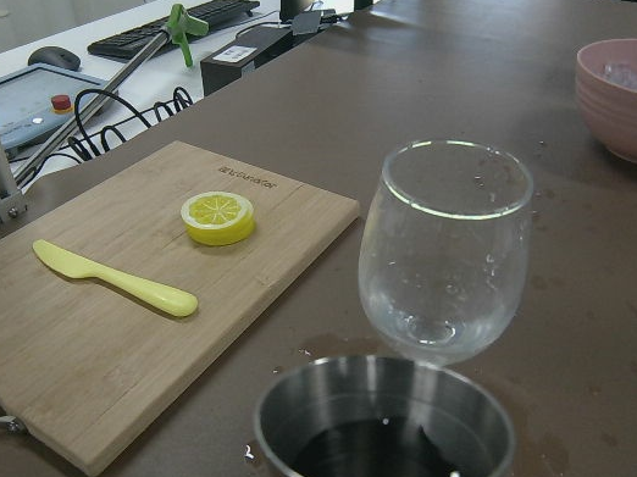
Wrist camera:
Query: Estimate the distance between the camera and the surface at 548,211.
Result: In camera coordinates, the surface at 548,211 has a depth of 56.6 centimetres.
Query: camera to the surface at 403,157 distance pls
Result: The surface at 403,157 sits 25.6 centimetres from the camera.
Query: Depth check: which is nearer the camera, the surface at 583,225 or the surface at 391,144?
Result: Between the surface at 583,225 and the surface at 391,144, the one that comes first in depth is the surface at 583,225.
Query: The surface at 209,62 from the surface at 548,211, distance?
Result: Between the surface at 209,62 and the surface at 548,211, the distance is 66.2 centimetres.
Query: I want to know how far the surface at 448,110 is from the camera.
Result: From where the picture was taken, the surface at 448,110 is about 75.9 centimetres away.
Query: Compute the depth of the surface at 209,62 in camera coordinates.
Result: Measured from the camera, the surface at 209,62 is 99.6 centimetres away.
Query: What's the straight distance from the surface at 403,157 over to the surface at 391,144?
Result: The actual distance between the surface at 403,157 and the surface at 391,144 is close to 43.2 centimetres.
